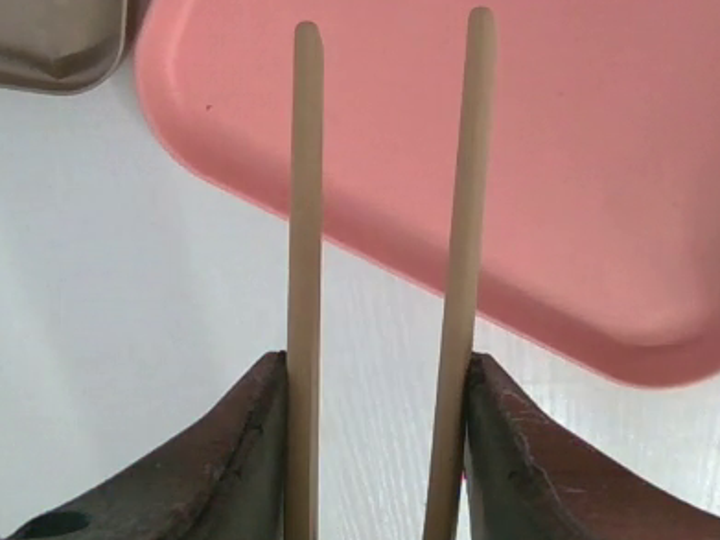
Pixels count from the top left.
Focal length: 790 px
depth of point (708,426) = 11.8 in
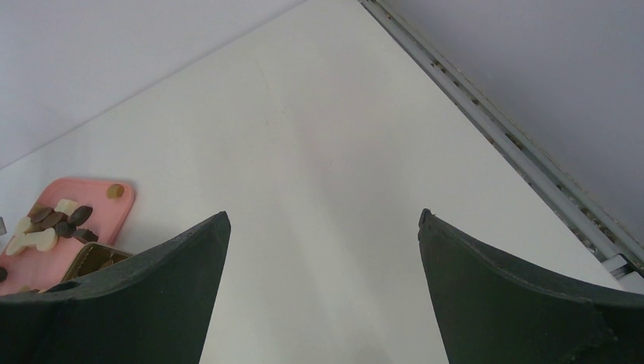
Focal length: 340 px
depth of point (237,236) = 17.7 in
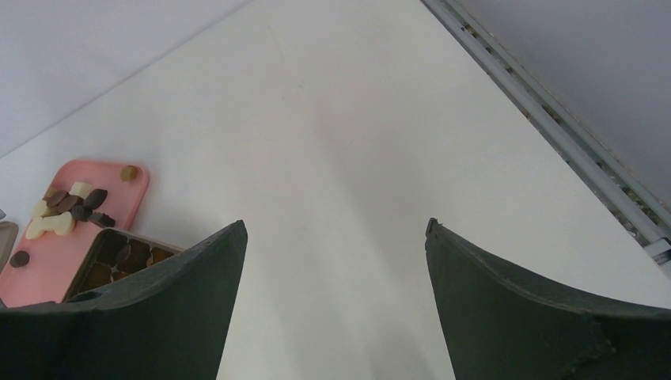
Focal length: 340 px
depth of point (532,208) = 13.4 in
